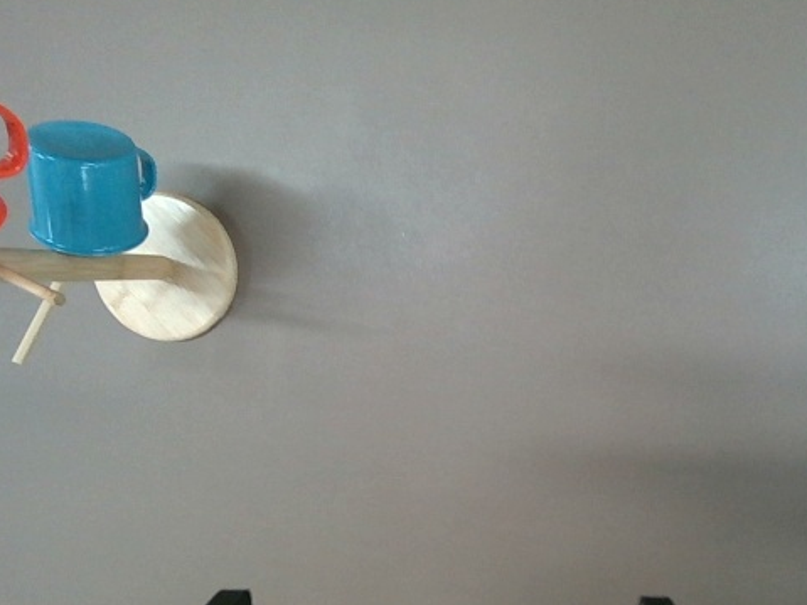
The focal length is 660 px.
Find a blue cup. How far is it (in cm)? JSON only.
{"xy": [90, 177], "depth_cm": 42.7}
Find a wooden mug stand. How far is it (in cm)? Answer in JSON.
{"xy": [169, 290], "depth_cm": 58.1}
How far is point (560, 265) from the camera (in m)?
0.571
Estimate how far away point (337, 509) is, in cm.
62.0
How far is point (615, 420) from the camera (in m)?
0.591
